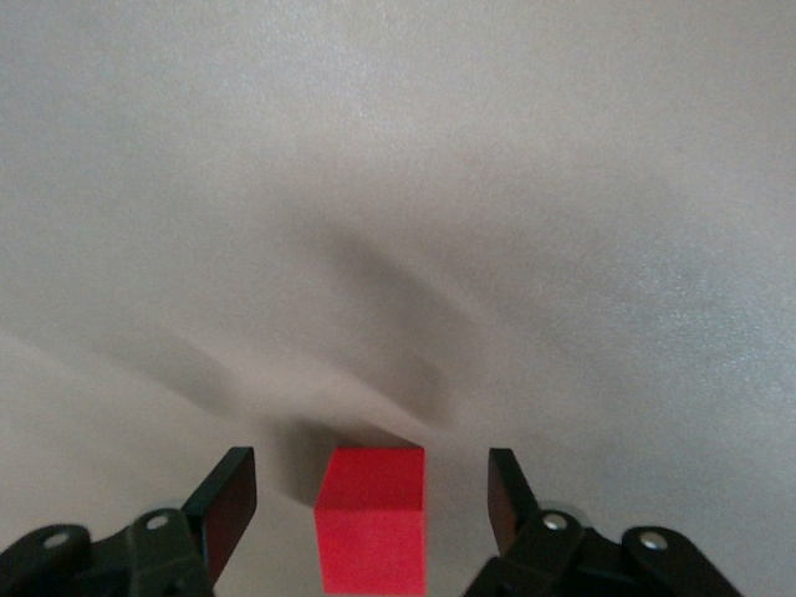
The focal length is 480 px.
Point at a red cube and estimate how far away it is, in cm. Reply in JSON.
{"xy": [372, 520], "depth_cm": 13.6}
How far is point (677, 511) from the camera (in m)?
0.157
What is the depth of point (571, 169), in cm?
13.1
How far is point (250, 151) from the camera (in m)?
0.137
